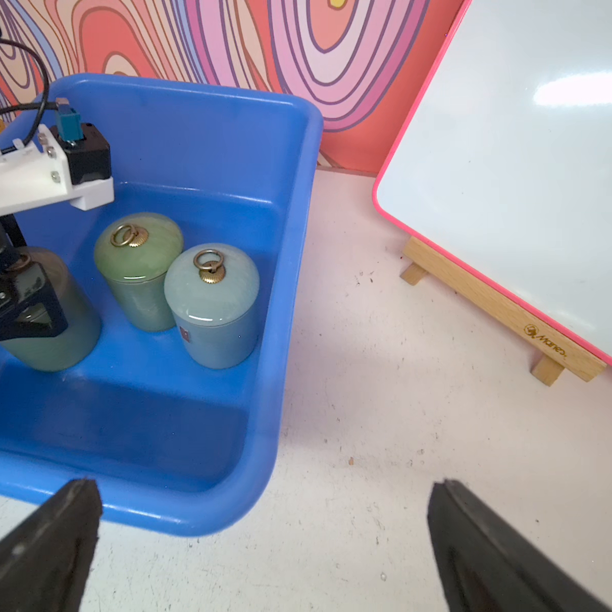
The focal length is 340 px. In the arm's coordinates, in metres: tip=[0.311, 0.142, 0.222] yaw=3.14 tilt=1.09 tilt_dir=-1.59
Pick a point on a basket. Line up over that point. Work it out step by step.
Basket: pixel (142, 504)
Spot straight below the gripper: (265, 546)
Error right in the image ~ -0.064 m
Error up in the image ~ 0.010 m
Image right, in the arm's axes = (cos(yaw), sin(yaw)) = (cos(3.14), sin(3.14)) = (-1.000, 0.002)
Image up, in the arm's axes = (-sin(yaw), cos(yaw)) = (-0.002, -1.000)
Move = error right * image right + error up * image up = -0.064 * (-1.000, 0.002) + 0.010 * (-0.002, -1.000) = (0.064, -0.010) m
Target = tip + move = (0.311, 0.142) + (0.064, -0.010) = (0.375, 0.132) m
Length of the move = sqrt(0.064**2 + (-0.010)**2) = 0.065 m
Lined up already (within 0.02 m)? 0.065 >= 0.02, so no
